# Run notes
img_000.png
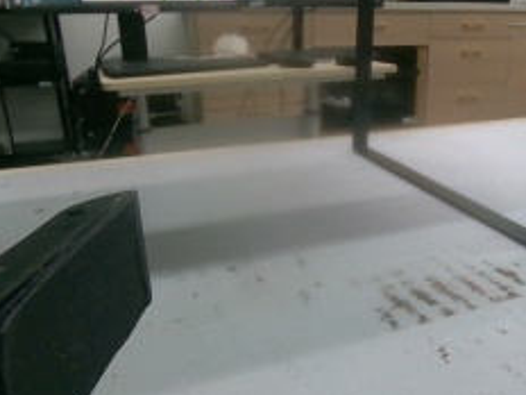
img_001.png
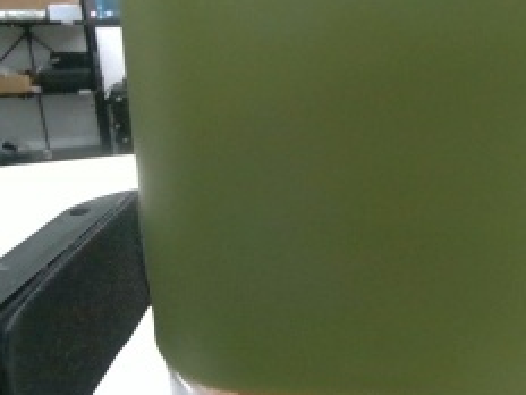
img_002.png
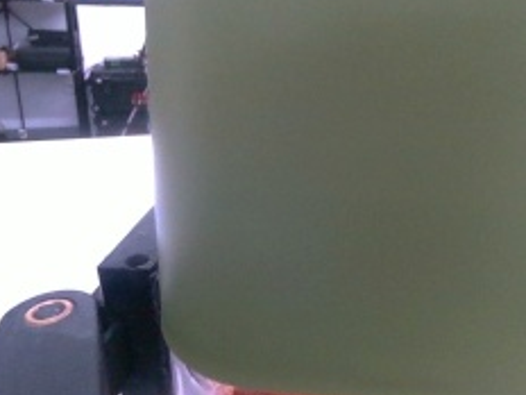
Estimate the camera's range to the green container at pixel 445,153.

1.5 inches

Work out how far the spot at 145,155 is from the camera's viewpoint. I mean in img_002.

16.1 inches

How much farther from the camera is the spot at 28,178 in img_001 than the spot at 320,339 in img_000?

9.4 inches

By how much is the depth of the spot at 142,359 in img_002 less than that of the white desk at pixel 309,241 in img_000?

6.6 inches

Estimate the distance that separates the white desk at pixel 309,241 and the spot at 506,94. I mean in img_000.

110.8 inches

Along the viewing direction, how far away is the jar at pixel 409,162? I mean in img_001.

1.7 inches

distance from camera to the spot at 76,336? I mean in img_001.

2.9 inches

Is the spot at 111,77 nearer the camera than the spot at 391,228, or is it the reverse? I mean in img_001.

The spot at 391,228

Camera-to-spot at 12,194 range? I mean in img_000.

13.7 inches

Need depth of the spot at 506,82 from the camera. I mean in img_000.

102.7 inches

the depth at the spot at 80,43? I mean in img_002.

107.6 inches

